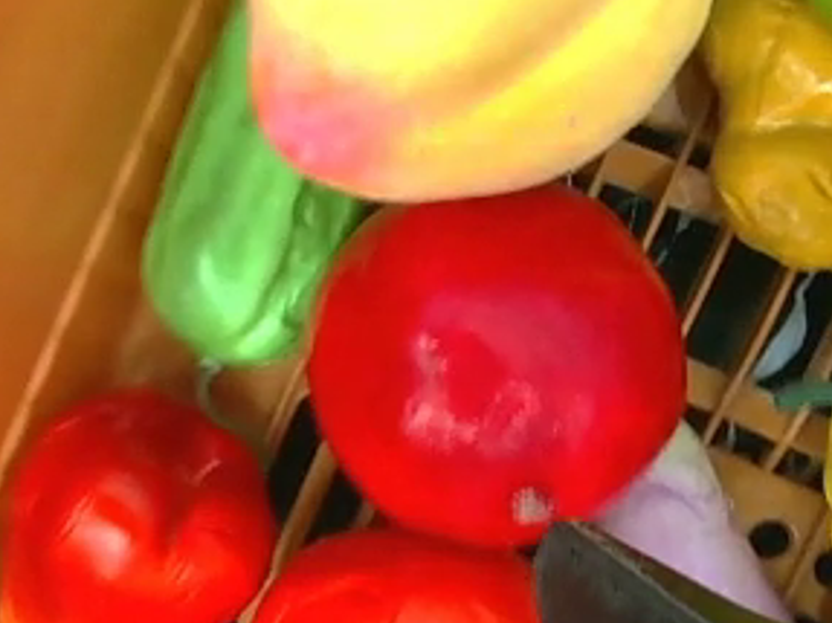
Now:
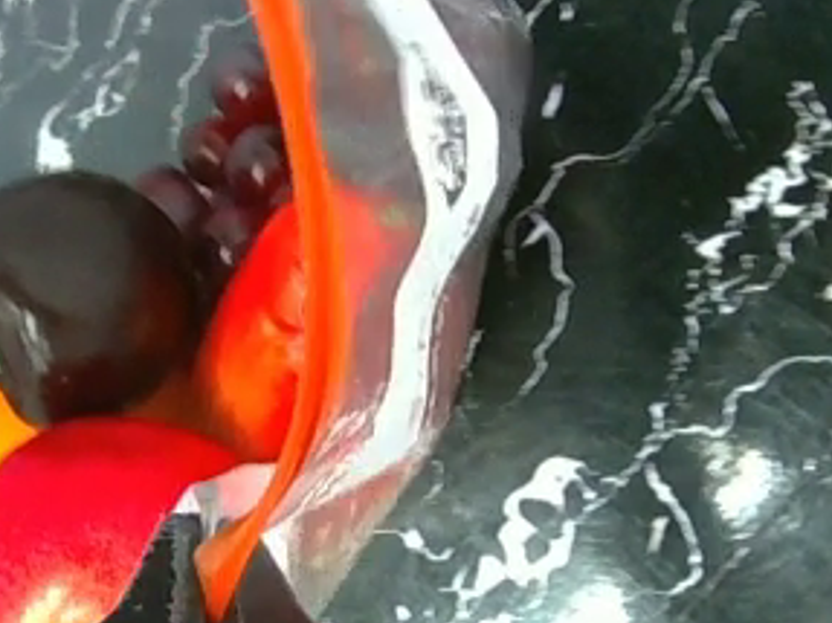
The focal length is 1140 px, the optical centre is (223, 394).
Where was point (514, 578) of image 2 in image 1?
out of view
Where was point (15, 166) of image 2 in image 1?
out of view
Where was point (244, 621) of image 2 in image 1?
on the gripper
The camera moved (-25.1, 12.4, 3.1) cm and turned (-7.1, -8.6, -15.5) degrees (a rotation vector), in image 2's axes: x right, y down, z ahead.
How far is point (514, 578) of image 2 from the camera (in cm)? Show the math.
Match in image 1: out of view, so can't triangulate
Depth ≈ 37.3 cm
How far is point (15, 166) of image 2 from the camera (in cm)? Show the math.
Match in image 1: out of view, so can't triangulate
Depth ≈ 43.3 cm
